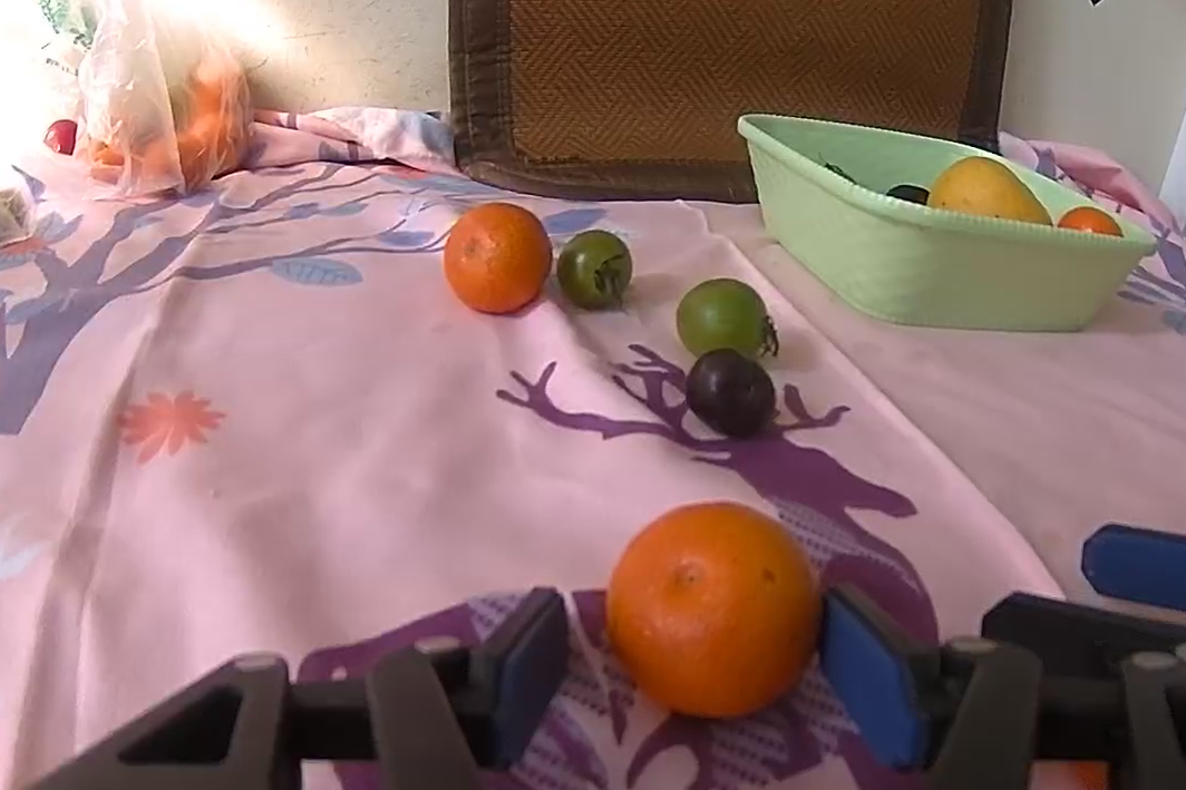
If the robot picked up the light green basket at (897, 260), it would carry it to the large orange at (712, 592) by moving it to the left in the frame.
The vertical direction in the picture that takes the light green basket at (897, 260) to the large orange at (712, 592) is down.
Pushing the large orange at (712, 592) to the light green basket at (897, 260) moves it, in depth from the camera, farther
